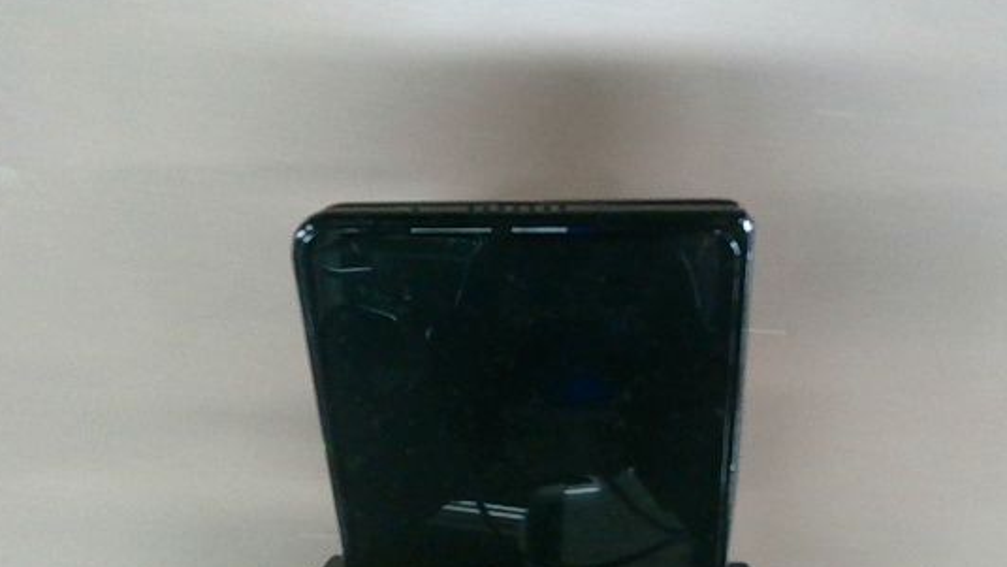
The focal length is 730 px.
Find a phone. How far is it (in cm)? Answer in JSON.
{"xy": [527, 366], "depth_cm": 11.7}
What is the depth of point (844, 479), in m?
0.227
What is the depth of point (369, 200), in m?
0.193
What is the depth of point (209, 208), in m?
0.193
